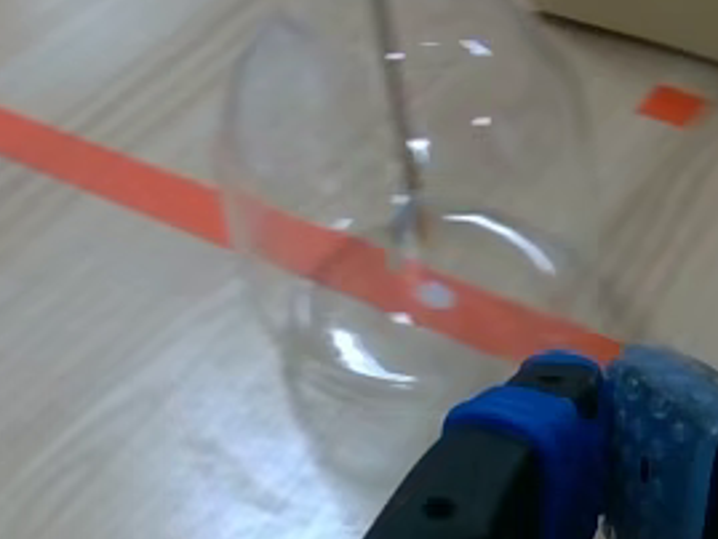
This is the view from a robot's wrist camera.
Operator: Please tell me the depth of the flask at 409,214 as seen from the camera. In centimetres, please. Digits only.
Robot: 23.5
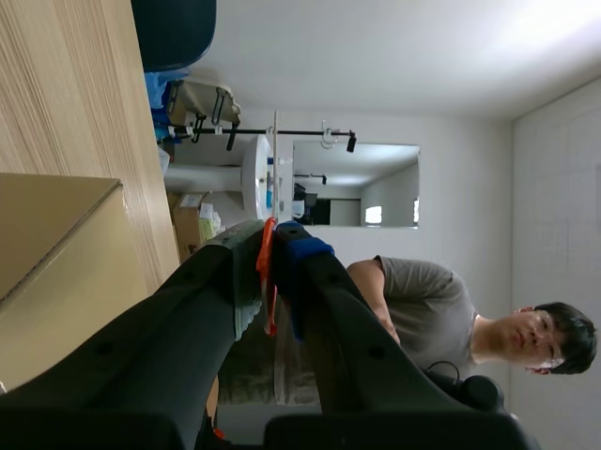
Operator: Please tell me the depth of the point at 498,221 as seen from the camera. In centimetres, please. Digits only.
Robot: 239.9
